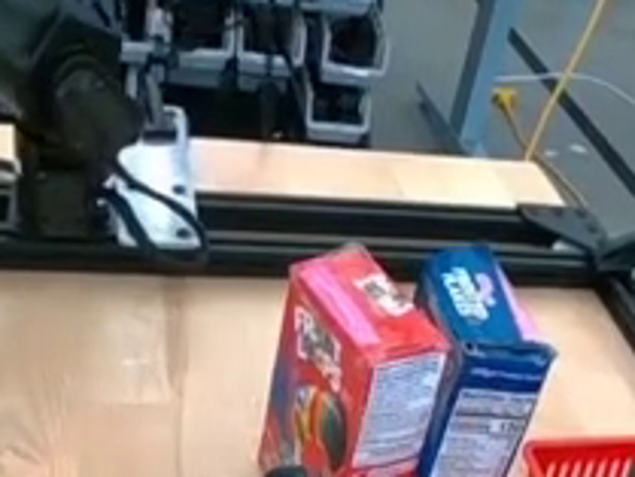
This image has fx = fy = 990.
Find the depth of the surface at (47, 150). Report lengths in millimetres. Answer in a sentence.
Looking through the camera, the surface at (47, 150) is about 579 millimetres away.
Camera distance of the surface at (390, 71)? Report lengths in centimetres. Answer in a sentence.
From the viewpoint of this photo, the surface at (390, 71) is 314.0 centimetres away.
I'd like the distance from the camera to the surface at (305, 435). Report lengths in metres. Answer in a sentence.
Seen from the camera, the surface at (305, 435) lies at a depth of 0.448 metres.
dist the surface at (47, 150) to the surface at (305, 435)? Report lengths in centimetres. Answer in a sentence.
The Euclidean distance from the surface at (47, 150) to the surface at (305, 435) measures 24.3 centimetres.
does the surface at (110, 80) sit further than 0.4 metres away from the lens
Yes
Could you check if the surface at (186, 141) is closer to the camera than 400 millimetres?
No
